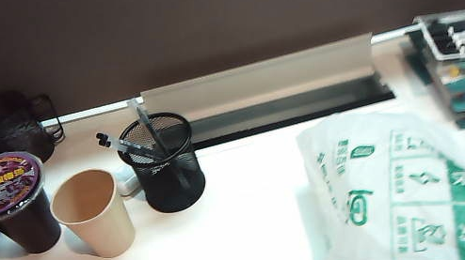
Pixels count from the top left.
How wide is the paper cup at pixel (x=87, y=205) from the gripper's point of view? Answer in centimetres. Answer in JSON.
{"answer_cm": 6.2}

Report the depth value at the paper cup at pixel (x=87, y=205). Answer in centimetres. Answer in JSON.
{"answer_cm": 51.8}

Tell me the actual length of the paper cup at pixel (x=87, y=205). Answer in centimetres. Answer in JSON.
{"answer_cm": 10.6}

